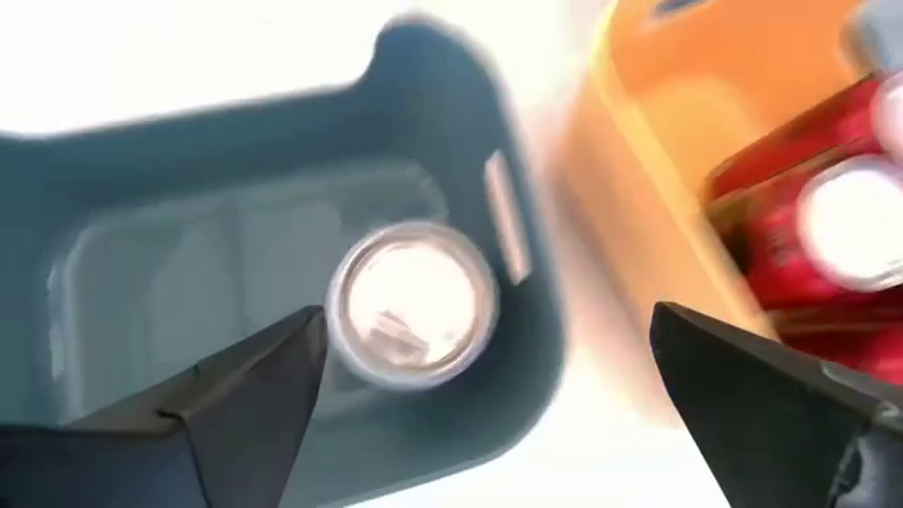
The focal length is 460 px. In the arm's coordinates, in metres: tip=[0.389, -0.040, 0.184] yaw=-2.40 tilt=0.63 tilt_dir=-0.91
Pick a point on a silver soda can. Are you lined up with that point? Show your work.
Silver soda can: at (412, 297)
Going straight down, the gripper lands at: (470, 346)
Gap right in the picture: about -0.021 m
Gap up in the picture: about 0.018 m
Picture right, in the arm's axes = (cos(yaw), sin(yaw)) = (cos(-2.40), sin(-2.40)) = (-0.737, -0.675)
Picture up, in the arm's axes = (-sin(yaw), cos(yaw)) = (0.675, -0.737)
Move = gap right * picture right + gap up * picture up = -0.021 * (-0.737, -0.675) + 0.018 * (0.675, -0.737) = (0.028, 0.001) m
Target = tip + move = (0.389, -0.040) + (0.028, 0.001) = (0.417, -0.039) m
Length of the move = sqrt(0.028^2 + 0.001^2) = 0.028 m
Lined up (within 0.02 m)? 0.028 >= 0.02, so no
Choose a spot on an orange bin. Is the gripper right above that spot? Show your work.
Orange bin: at (710, 71)
Going straight down, the gripper lands at: (470, 346)
Gap right in the picture: about 0.183 m
Gap up in the picture: about 0.198 m
Picture right, in the arm's axes = (cos(yaw), sin(yaw)) = (cos(-2.40), sin(-2.40)) = (-0.737, -0.675)
Picture up, in the arm's axes = (-sin(yaw), cos(yaw)) = (0.675, -0.737)
Move = gap right * picture right + gap up * picture up = 0.183 * (-0.737, -0.675) + 0.198 * (0.675, -0.737) = (-0.001, -0.269) m
Target = tip + move = (0.389, -0.040) + (-0.001, -0.269) = (0.388, -0.309) m
Length of the move = sqrt((-0.001)^2 + (-0.269)^2) = 0.269 m
Lined up (within 0.02 m)? 0.269 >= 0.02, so no
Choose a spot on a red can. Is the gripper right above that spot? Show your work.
Red can: at (823, 227)
Going straight down, the gripper lands at: (470, 346)
Gap right in the picture: about 0.148 m
Gap up in the picture: about 0.049 m
Picture right, in the arm's axes = (cos(yaw), sin(yaw)) = (cos(-2.40), sin(-2.40)) = (-0.737, -0.675)
Picture up, in the arm's axes = (-sin(yaw), cos(yaw)) = (0.675, -0.737)
Move = gap right * picture right + gap up * picture up = 0.148 * (-0.737, -0.675) + 0.049 * (0.675, -0.737) = (-0.076, -0.136) m
Target = tip + move = (0.389, -0.040) + (-0.076, -0.136) = (0.313, -0.176) m
Length of the move = sqrt((-0.076)^2 + (-0.136)^2) = 0.156 m
Lined up (within 0.02 m)? 0.156 >= 0.02, so no
